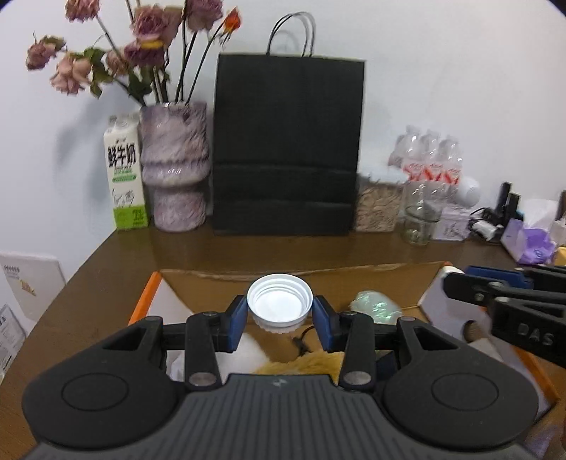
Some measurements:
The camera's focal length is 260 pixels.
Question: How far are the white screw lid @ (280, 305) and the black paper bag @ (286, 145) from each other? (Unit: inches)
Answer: 13.3

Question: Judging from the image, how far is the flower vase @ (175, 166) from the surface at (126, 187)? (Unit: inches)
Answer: 5.1

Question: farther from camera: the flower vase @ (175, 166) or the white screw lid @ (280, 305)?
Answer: flower vase

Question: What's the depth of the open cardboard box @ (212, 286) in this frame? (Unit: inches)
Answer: 10.1

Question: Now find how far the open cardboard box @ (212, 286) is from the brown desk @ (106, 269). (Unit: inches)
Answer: 9.2

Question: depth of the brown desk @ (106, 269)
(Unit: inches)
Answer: 14.0

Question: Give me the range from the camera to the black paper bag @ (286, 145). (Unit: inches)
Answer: 16.9

